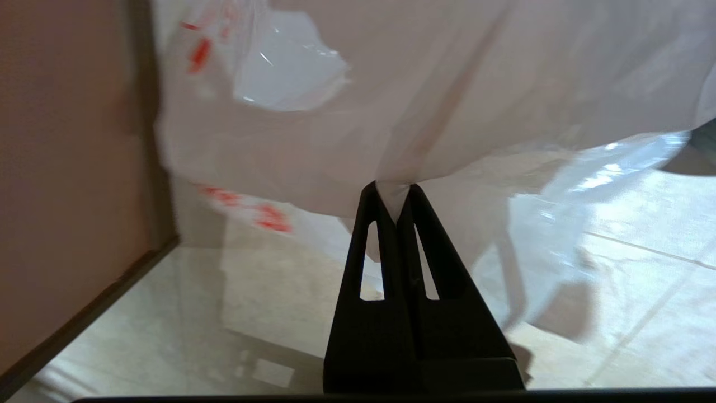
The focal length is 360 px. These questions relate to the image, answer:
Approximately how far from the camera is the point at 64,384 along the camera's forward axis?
81.8 centimetres

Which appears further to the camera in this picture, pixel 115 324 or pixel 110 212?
pixel 115 324

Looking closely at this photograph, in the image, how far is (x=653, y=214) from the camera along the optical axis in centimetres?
39.2

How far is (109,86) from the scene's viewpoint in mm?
354

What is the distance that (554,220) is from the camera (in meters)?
0.40

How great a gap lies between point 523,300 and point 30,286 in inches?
20.60

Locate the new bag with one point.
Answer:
[358,112]

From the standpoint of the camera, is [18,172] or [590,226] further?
[590,226]

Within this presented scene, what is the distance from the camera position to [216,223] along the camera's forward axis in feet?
1.69

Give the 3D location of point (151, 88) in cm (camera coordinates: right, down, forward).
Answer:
(-22.6, -12.8, 40.5)

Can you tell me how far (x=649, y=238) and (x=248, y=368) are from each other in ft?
2.08

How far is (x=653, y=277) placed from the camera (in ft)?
1.40

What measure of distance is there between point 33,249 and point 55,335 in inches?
3.98

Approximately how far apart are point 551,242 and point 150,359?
2.392 feet

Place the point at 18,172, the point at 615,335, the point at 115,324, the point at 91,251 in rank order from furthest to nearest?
the point at 115,324, the point at 615,335, the point at 91,251, the point at 18,172

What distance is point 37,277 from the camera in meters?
0.33

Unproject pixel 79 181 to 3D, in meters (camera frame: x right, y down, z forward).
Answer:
(-0.263, -0.021, 0.347)

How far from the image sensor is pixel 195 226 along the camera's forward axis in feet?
1.71
